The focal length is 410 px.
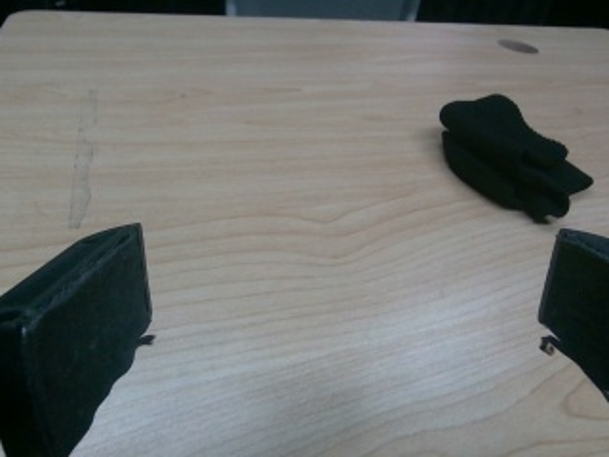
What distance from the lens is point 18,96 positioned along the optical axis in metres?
0.280

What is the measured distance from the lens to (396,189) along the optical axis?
24.6 centimetres

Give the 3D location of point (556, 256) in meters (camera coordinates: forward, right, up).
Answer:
(0.085, 0.052, -0.006)

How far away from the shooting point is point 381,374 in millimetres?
154

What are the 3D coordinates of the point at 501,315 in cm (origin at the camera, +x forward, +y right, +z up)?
(18.1, 8.7, -3.8)

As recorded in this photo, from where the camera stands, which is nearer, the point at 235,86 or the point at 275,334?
the point at 275,334

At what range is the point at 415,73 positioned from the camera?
0.395 m

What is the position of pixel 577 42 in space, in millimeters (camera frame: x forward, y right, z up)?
(554, 370, 252)

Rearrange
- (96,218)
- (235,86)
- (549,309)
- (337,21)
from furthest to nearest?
(337,21) → (235,86) → (96,218) → (549,309)

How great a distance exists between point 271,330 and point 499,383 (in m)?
0.090

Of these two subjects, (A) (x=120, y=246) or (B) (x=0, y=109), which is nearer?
(A) (x=120, y=246)

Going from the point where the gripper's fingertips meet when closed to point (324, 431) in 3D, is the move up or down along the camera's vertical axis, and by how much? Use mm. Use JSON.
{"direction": "down", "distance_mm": 59}

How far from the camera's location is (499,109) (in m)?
0.277

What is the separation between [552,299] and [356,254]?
0.118 m

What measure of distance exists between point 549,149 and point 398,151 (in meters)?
0.093

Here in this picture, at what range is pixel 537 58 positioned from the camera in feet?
1.568

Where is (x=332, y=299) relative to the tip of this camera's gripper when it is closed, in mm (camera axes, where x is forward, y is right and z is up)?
(65, 2, -23)

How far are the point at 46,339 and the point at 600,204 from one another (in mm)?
300

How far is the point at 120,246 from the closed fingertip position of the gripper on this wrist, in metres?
0.057

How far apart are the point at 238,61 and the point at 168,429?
0.318m

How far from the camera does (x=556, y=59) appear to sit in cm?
48.3

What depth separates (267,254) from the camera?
0.194m

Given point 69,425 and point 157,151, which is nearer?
point 69,425

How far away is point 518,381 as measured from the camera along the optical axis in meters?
0.157

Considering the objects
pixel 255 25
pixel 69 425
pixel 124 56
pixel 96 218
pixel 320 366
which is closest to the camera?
pixel 69 425

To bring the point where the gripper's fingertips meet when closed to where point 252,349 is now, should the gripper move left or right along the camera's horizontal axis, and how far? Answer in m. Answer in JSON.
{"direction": "left", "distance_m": 0.030}

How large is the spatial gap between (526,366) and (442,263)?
58mm
